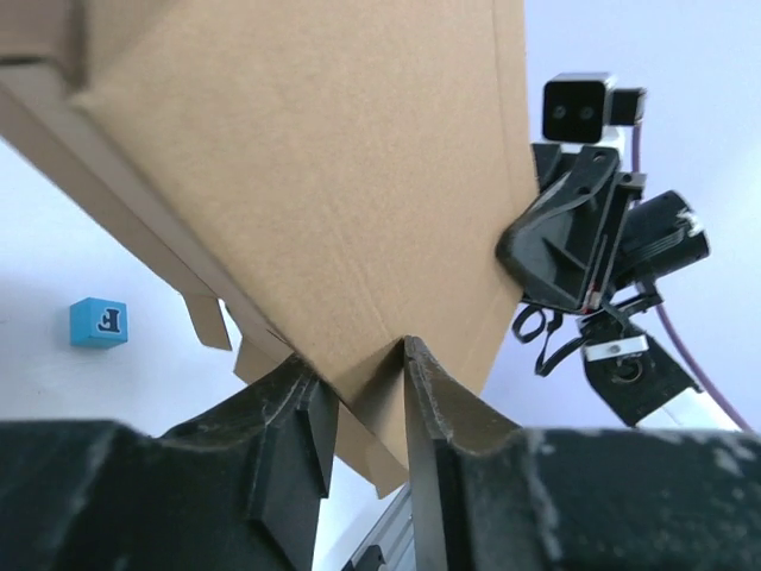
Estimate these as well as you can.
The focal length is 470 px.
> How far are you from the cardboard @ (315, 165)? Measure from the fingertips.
6 centimetres
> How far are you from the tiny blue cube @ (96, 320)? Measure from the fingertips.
25 centimetres
